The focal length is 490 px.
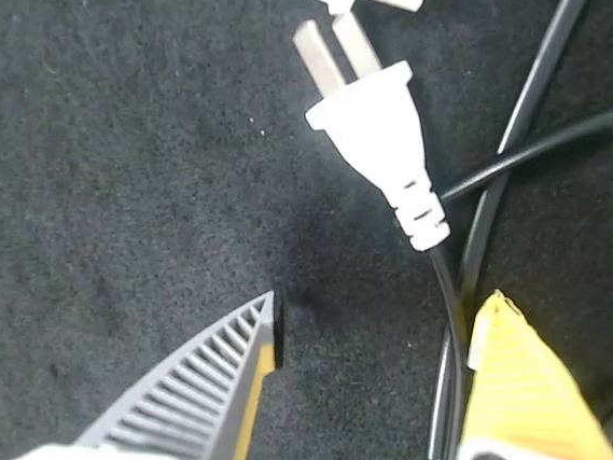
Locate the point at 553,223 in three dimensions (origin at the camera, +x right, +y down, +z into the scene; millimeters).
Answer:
(58, -2, 116)

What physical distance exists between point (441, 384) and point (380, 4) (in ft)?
0.308

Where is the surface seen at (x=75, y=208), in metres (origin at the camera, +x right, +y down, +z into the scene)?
(-0.063, -0.006, 0.135)

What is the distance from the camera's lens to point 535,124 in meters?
0.112

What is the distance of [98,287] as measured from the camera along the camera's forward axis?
13.8 cm

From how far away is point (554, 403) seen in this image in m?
0.081

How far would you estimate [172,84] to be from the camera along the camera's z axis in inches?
4.88

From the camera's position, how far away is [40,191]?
0.444ft

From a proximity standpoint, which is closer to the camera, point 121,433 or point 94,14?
point 121,433

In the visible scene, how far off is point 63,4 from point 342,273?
99 mm

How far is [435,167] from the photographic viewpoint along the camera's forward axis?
0.118m

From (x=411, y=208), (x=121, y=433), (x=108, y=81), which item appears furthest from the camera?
(x=108, y=81)

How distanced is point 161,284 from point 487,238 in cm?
8.6

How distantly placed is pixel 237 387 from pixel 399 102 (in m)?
0.066

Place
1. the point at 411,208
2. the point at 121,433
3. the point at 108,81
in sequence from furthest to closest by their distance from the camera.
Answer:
1. the point at 108,81
2. the point at 411,208
3. the point at 121,433

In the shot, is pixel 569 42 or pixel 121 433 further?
pixel 569 42

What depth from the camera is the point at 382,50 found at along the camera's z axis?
0.115 meters

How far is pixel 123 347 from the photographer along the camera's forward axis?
14.1cm

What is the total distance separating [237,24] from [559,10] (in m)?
0.072

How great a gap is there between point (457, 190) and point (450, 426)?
0.062 m

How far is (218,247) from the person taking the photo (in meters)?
0.130

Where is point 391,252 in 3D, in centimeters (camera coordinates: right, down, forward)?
(2.1, 0.6, 12.3)

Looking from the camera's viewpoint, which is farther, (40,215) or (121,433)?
(40,215)
